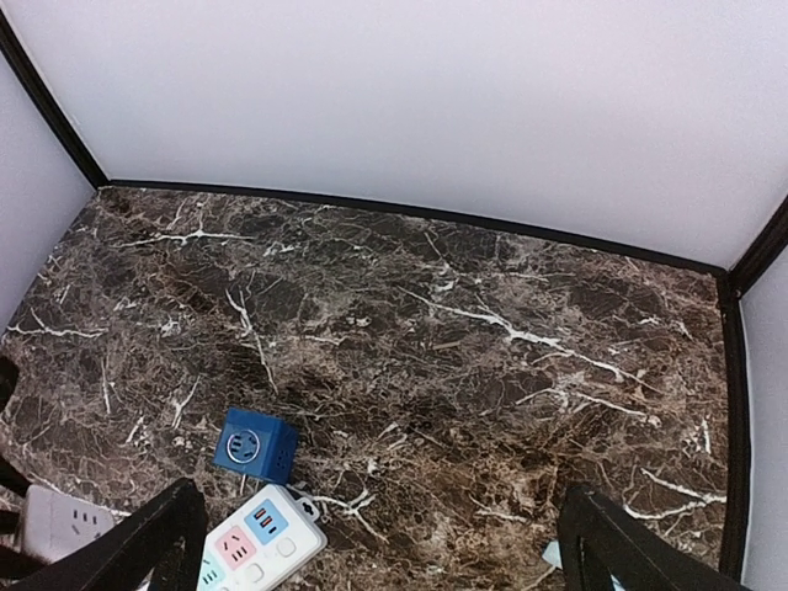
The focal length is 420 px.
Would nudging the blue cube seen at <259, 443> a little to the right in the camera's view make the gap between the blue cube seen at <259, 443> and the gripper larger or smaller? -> smaller
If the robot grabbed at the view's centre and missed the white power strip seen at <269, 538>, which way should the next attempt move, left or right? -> left
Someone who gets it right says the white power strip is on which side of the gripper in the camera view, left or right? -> left
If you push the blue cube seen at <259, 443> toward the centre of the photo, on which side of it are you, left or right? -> left
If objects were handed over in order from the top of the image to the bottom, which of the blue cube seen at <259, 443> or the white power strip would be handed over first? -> the blue cube
